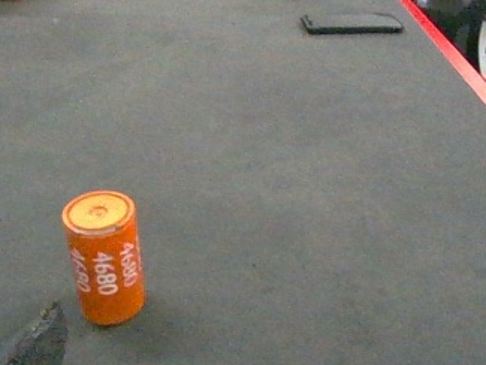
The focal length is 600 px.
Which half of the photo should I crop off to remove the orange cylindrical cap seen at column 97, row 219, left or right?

Left.

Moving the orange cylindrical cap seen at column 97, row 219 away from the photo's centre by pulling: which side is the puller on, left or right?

Left.

